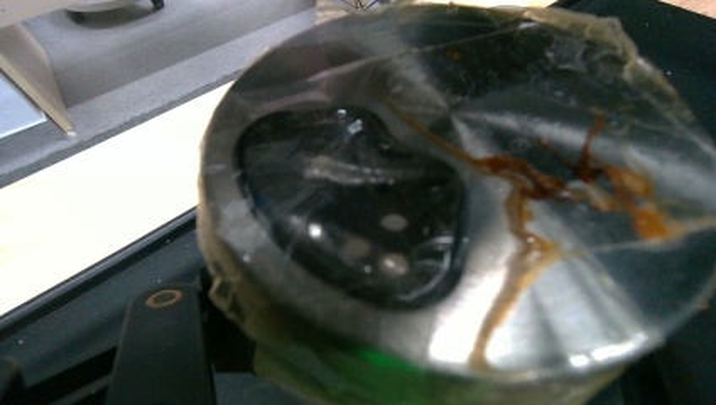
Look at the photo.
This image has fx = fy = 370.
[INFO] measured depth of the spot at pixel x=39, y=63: 1177 mm
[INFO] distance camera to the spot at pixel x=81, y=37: 1350 mm
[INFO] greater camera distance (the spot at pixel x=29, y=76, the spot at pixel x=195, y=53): the spot at pixel x=195, y=53
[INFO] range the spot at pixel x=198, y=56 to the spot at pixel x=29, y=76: 464 mm
